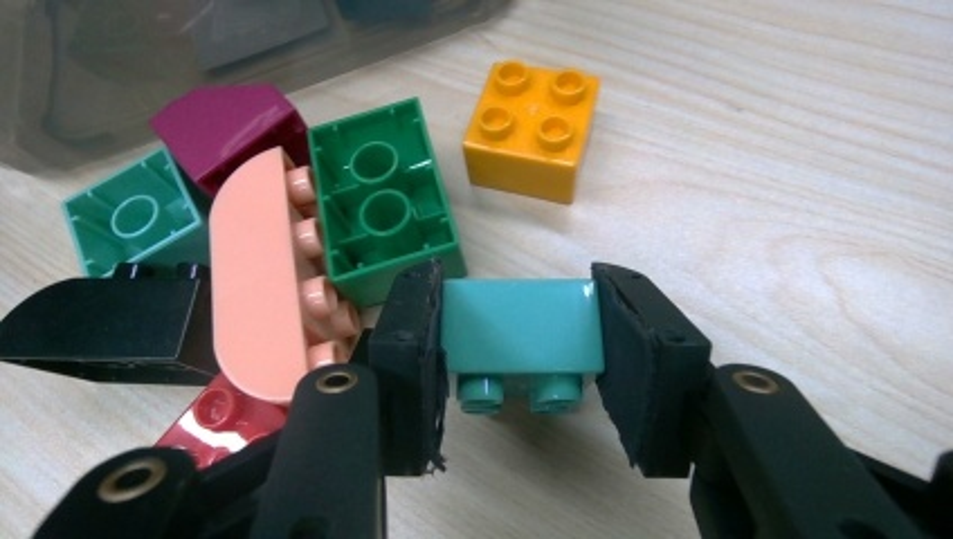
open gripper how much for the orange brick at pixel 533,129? 1.2 inches
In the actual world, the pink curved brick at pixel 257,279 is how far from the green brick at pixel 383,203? 1.3 inches
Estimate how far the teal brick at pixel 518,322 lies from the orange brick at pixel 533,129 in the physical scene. 2.5 inches
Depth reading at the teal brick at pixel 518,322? 3.5 inches
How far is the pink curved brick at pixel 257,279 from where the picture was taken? 4.2 inches
